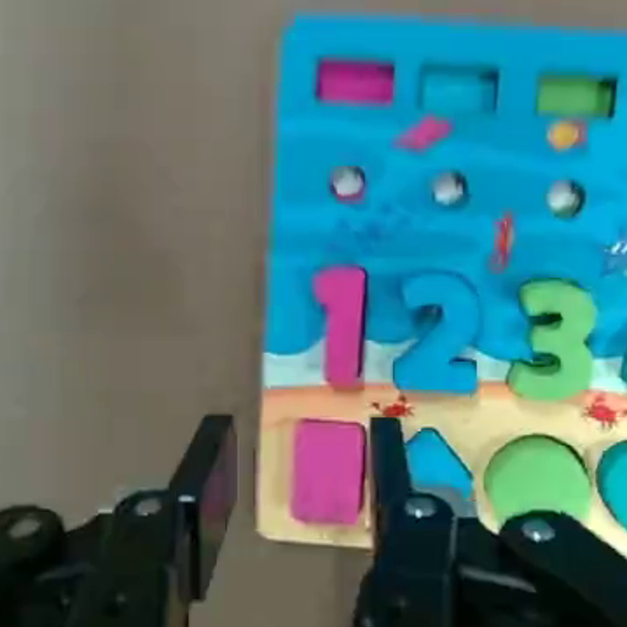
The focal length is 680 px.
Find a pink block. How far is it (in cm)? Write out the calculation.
Pixel: (327, 493)
Endpoints: (326, 523), (330, 420)
Size in pixels = √((330 − 326)² + (523 − 420)²) = 103 px
Actual size ≈ 3.5 cm
Depth = focal length × actual size ÷ size in pixels = 680 × 3.5 ÷ 103 = 23.1 cm
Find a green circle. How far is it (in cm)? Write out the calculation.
Pixel: (537, 474)
Endpoints: (484, 481), (587, 474)
Size in pixels = √((587 − 484)² + (481 − 474)²) = 103 px
Actual size ≈ 3.3 cm
Depth = focal length × actual size ÷ size in pixels = 680 × 3.3 ÷ 103 = 21.8 cm
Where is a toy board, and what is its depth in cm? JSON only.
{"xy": [594, 257], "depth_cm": 21.5}
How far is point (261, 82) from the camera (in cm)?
21.9
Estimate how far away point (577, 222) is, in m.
0.214
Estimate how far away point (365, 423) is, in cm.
22.2
